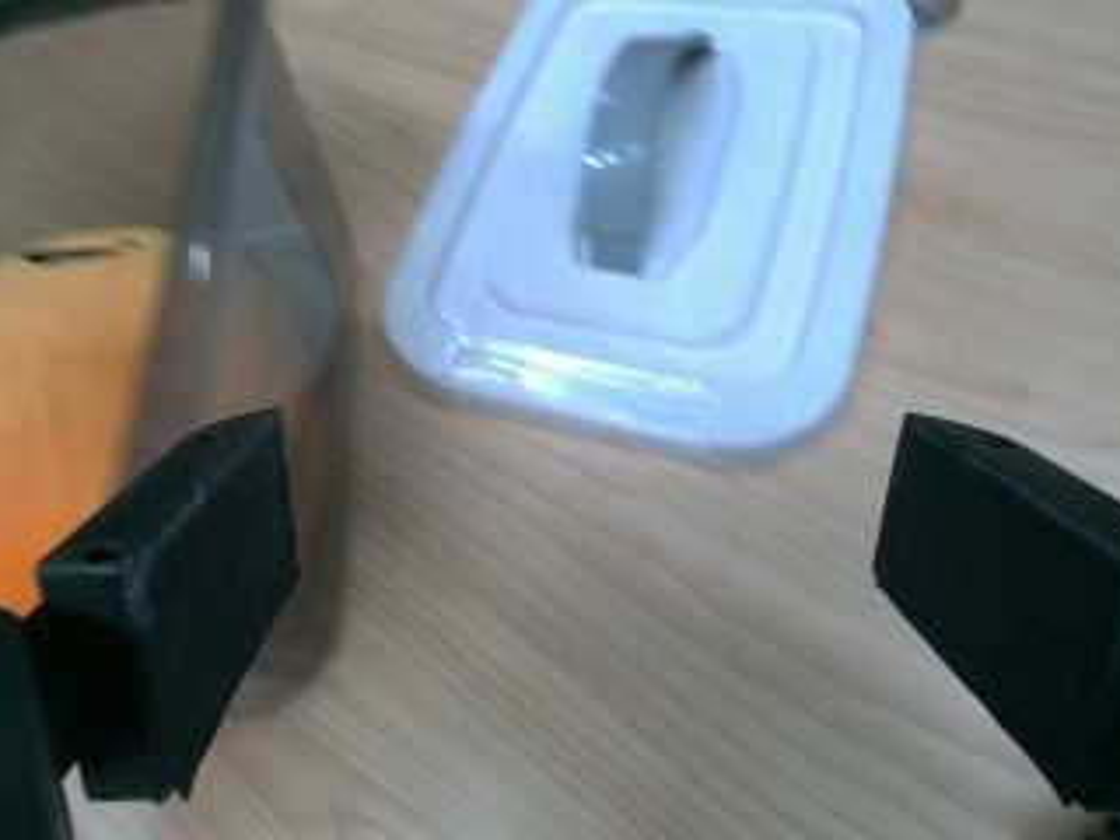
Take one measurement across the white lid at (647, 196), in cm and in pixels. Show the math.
True size ≈ 17.4 cm
Edge pixels: (453, 156), (881, 244)
Size in the image = √((881 - 453)² + (244 - 156)²) = 437 px
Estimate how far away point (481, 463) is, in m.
0.262
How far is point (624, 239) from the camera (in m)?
0.269
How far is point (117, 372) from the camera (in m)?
0.173
